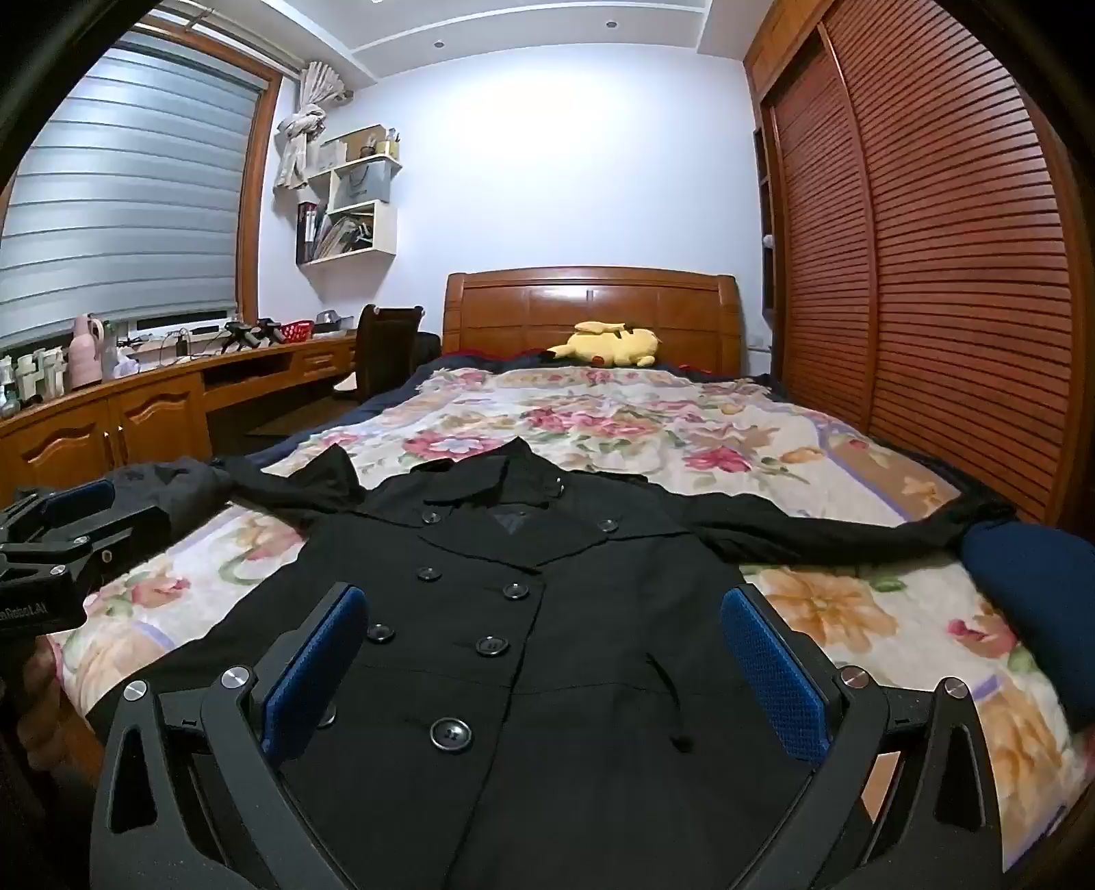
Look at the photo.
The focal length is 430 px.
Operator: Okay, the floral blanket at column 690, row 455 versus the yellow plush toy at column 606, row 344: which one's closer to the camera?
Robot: Should be the floral blanket.
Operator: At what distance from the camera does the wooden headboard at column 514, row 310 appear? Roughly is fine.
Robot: The depth is 74 inches.
